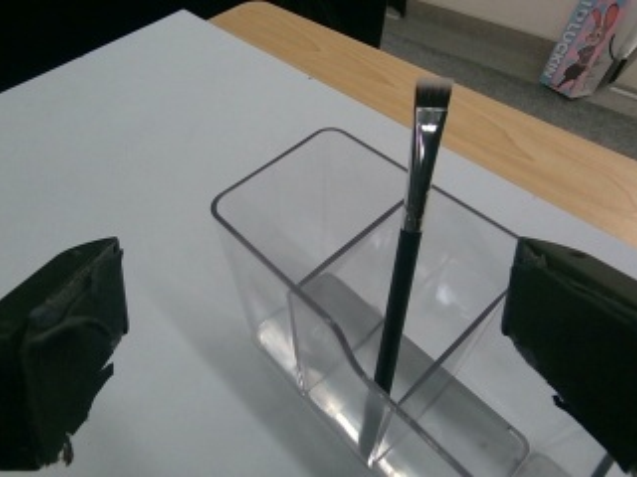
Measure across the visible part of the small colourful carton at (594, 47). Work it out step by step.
Real size: about 15.1 cm
Edges: (564, 32), (613, 56)
Size in pixels = sqrt((613 - 564)^2 + (56 - 32)^2) = 55 px
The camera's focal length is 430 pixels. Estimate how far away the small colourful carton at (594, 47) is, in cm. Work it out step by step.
Depth = focal length * real size / size in pixels = 430 * 15.1 / 55 = 118.1 cm
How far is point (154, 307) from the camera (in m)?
0.243
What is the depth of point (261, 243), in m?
0.176
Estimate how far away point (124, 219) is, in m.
0.286
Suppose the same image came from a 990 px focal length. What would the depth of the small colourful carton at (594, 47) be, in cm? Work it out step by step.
Depth = focal length * real size / size in pixels = 990 * 15.1 / 55 = 271.8 cm
